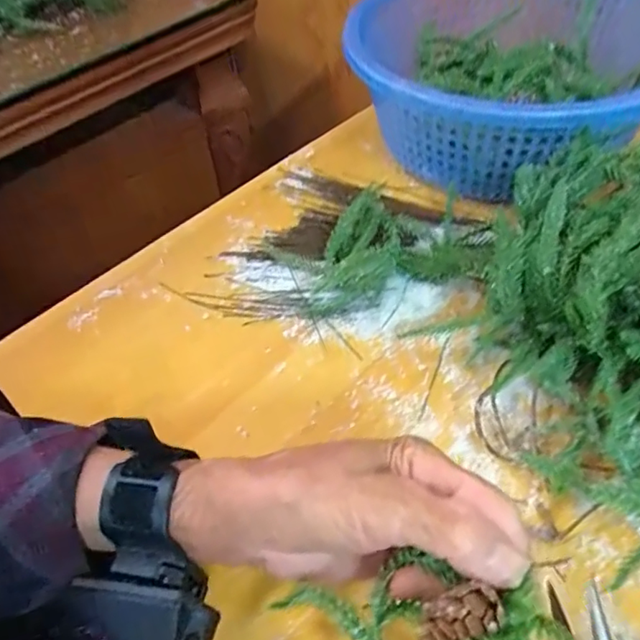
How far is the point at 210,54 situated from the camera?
2.522 ft

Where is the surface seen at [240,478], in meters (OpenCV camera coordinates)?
(-0.033, 0.067, 0.234)

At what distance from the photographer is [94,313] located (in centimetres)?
42.5

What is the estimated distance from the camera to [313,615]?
28.2 cm

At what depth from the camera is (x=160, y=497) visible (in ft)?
0.80

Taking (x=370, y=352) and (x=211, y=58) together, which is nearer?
(x=370, y=352)

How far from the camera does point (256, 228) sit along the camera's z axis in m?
0.48

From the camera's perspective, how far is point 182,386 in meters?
0.38

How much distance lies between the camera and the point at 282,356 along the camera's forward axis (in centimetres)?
38.6

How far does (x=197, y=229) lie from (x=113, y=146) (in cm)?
34.8

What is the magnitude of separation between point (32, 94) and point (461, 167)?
45.6 centimetres

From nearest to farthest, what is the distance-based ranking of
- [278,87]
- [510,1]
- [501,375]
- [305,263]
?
1. [501,375]
2. [305,263]
3. [510,1]
4. [278,87]

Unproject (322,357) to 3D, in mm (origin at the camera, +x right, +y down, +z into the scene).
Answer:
(2, 26, 386)

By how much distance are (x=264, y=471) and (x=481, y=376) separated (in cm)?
18.8

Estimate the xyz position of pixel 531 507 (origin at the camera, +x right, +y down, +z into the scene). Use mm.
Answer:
(117, 104, 307)

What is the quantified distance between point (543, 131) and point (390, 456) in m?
0.28

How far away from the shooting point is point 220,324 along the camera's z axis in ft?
1.36

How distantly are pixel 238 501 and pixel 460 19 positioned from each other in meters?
0.52

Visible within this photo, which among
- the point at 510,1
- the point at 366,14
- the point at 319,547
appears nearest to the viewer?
the point at 319,547

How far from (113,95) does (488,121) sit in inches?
18.87

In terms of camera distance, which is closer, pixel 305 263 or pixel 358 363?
pixel 358 363

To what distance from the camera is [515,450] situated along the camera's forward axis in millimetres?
329

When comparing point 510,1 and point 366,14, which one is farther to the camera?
point 510,1
